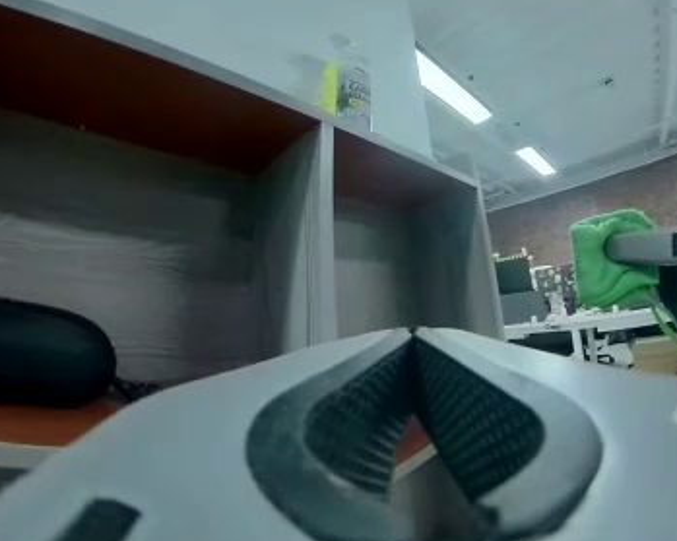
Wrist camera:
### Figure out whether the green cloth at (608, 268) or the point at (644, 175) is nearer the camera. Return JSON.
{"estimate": "green cloth at (608, 268)"}

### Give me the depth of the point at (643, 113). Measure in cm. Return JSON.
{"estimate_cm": 204.9}

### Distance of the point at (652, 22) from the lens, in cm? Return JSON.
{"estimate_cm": 92.0}

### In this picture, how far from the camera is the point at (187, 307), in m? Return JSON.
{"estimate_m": 0.268}

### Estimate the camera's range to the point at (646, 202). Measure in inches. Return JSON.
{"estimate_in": 106.3}

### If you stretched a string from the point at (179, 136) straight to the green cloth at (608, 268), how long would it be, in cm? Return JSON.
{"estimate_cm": 40.2}

